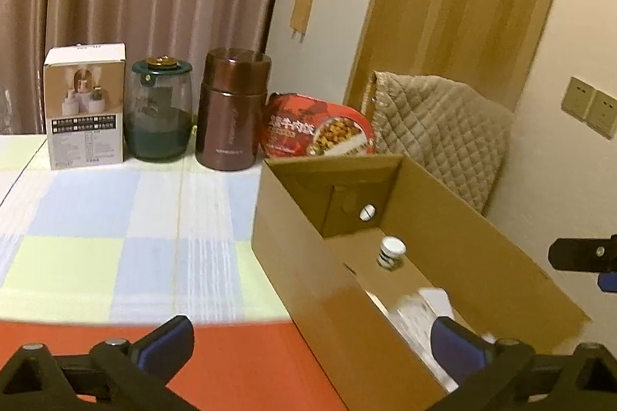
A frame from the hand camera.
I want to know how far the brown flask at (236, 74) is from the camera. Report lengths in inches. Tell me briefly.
The brown flask at (236, 74) is at a depth of 21.7 in.

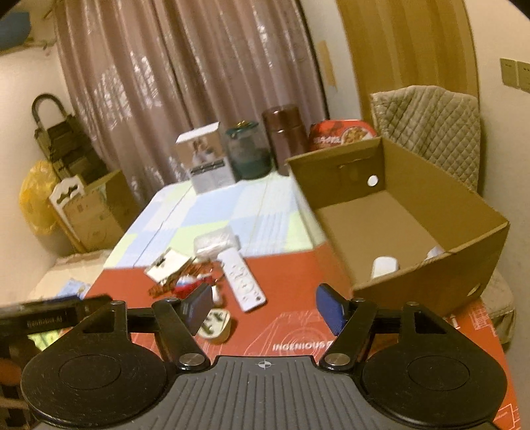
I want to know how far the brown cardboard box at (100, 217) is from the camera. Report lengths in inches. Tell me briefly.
The brown cardboard box at (100, 217) is at a depth of 45.8 in.

